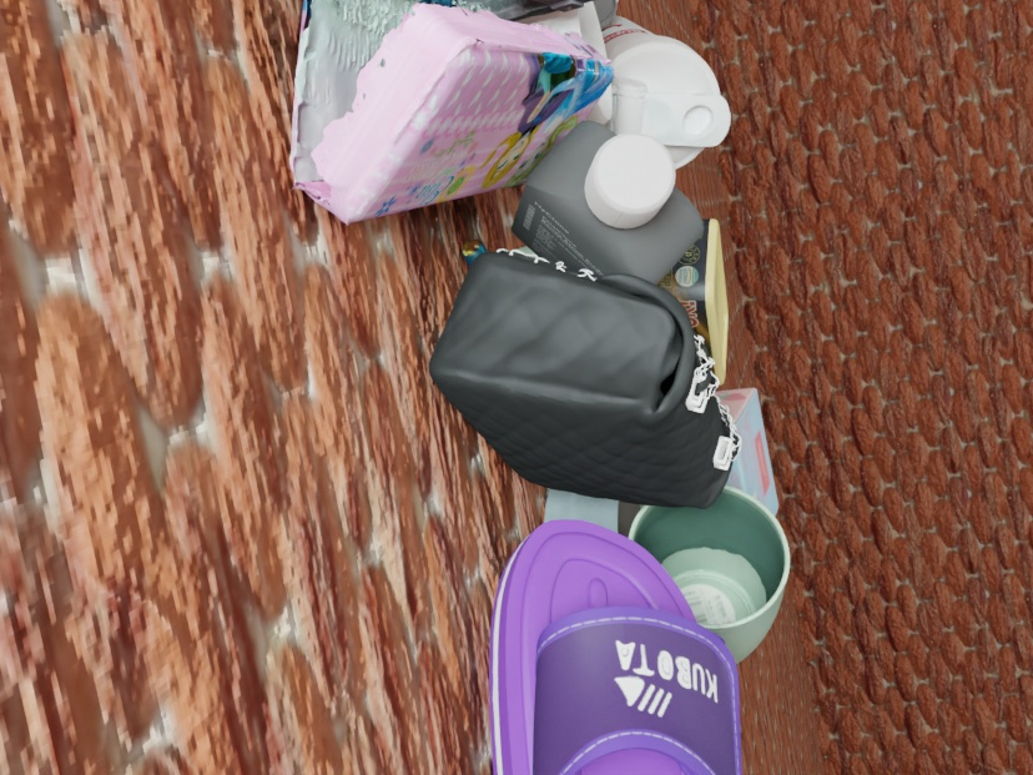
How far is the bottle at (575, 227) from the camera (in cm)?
56.8
